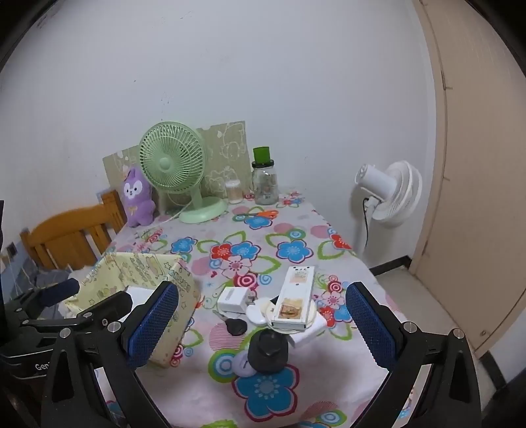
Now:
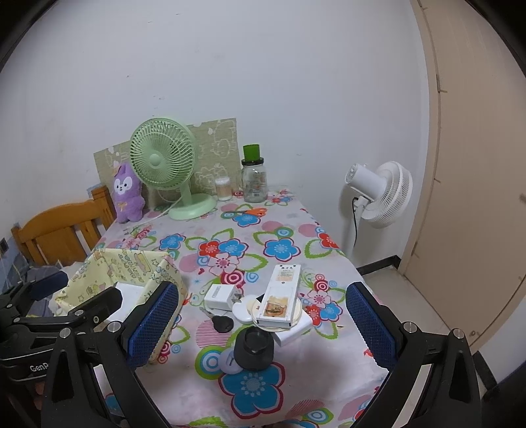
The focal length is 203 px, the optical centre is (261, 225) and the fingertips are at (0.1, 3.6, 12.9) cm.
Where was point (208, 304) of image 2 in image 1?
[221, 307]
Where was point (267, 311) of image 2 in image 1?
[282, 313]
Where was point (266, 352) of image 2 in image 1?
[279, 355]
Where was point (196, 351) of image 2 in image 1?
[209, 354]
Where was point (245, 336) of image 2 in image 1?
[259, 339]
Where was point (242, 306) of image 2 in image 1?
[256, 308]
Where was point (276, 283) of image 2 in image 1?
[290, 285]
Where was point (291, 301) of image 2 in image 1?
[305, 303]
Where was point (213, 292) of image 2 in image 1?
[227, 295]
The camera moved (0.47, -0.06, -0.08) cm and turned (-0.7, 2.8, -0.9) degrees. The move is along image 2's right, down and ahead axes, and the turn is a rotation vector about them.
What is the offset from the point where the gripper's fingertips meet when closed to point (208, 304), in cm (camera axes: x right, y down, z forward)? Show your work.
Same point in image 1: (221, 307)
Lens distortion: small
Corrected for the turn = (221, 307) rotated by (0.7, -2.8, 0.9) degrees = (210, 304)
Parallax in x = 210 - 208 = 2 px, too small to triangulate
Depth by eye ≈ 31.4 cm
Right of the camera ≈ -8.9 cm
Down from the camera ≈ 13.3 cm
From the fingertips = (right, down, depth) - fingertips = (-8.9, 13.3, 31.4) - (0.1, 3.6, 12.9) = (-9.0, 9.7, 18.5) cm
Between the fingers? no
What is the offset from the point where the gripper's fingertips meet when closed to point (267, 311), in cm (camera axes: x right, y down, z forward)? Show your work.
Same point in image 1: (282, 313)
Lens distortion: small
Corrected for the turn = (282, 313) rotated by (0.7, -2.8, 0.9) degrees = (271, 310)
Parallax in x = 271 - 267 = 4 px, too small to triangulate
Depth by eye ≈ 24.1 cm
Right of the camera ≈ 0.8 cm
Down from the camera ≈ 10.9 cm
From the fingertips = (right, down, depth) - fingertips = (0.8, 10.9, 24.1) - (0.1, 3.6, 12.9) = (0.7, 7.3, 11.2) cm
Between the fingers? no
